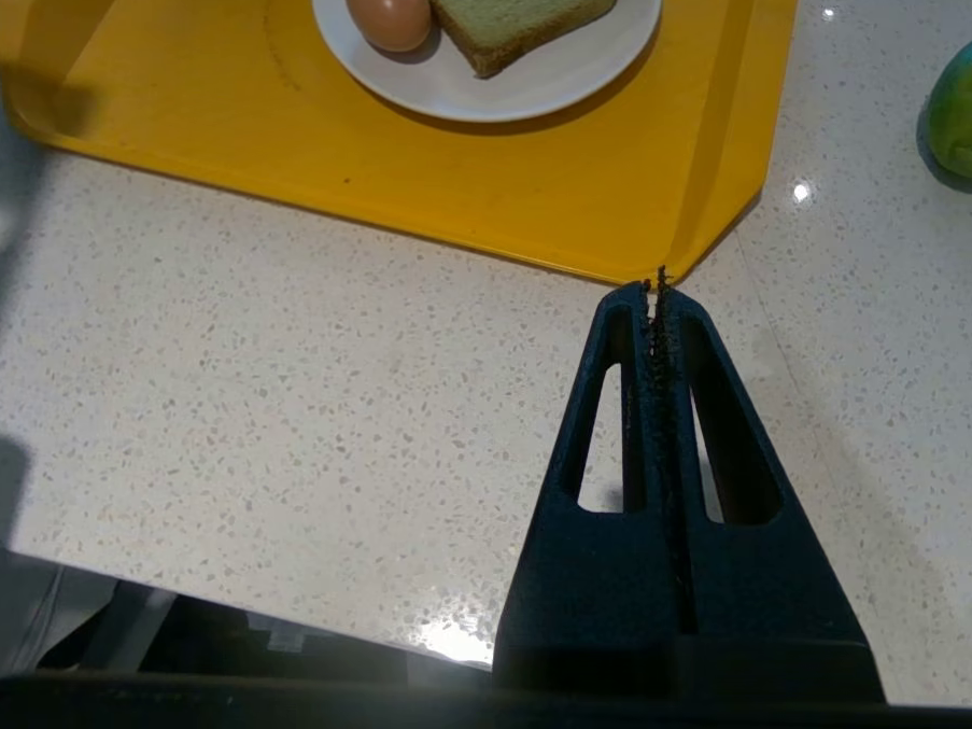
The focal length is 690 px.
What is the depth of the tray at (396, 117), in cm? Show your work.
Real size ≈ 40.6 cm
Edge pixels: (10, 117), (775, 117)
Size in the image = 775 - 10 = 765 px
Distance = focal length × real size / size in the image = 690 × 40.6 / 765 = 36.6 cm
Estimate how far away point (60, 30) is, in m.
0.386
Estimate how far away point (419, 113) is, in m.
0.390
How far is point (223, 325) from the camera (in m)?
0.346
